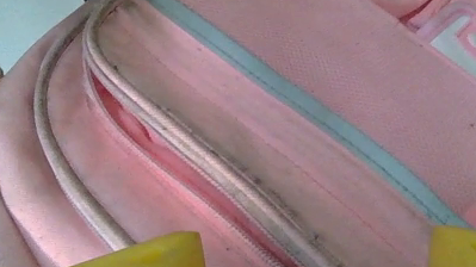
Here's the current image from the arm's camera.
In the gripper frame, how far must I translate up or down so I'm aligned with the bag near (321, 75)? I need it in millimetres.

down by 26

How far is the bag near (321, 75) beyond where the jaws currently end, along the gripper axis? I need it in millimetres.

133

